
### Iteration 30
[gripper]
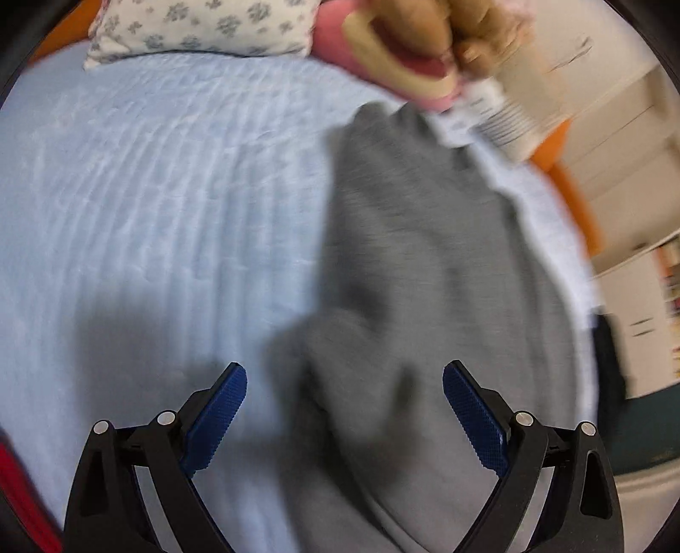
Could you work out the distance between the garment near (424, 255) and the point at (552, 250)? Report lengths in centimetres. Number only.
49.1

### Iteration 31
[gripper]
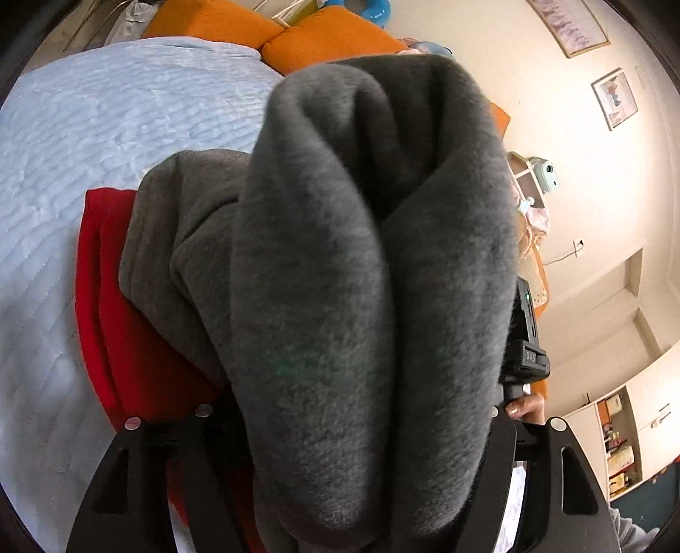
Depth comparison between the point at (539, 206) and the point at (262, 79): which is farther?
point at (539, 206)
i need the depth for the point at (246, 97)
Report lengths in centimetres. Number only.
37.5
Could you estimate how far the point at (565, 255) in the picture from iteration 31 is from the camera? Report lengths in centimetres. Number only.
131.2
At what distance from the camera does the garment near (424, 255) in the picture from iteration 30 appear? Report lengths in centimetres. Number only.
17.6
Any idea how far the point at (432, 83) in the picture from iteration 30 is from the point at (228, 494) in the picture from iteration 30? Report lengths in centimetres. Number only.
57.7
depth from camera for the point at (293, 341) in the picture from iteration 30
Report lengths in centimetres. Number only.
14.0
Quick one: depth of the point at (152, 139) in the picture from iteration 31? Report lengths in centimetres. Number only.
18.9
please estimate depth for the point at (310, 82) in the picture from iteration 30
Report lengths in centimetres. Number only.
25.4
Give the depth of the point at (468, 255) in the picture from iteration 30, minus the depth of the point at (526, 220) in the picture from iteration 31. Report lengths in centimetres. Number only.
-81.3
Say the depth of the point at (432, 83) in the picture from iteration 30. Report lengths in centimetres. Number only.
33.5
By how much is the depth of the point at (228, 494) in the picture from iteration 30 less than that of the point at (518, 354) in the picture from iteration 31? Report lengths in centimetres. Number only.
7.4
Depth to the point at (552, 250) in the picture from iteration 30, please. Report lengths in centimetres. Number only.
43.9
